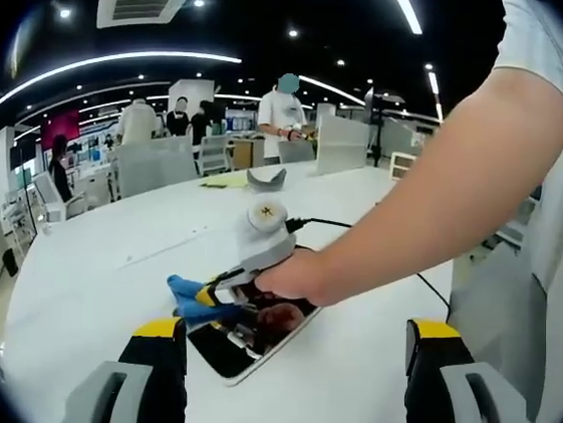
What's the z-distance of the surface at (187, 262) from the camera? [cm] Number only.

42.7

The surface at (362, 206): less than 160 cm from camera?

yes

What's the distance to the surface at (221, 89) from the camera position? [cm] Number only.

543.0

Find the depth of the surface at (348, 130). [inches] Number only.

54.3

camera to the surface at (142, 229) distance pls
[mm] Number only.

557

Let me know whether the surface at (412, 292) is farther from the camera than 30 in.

no

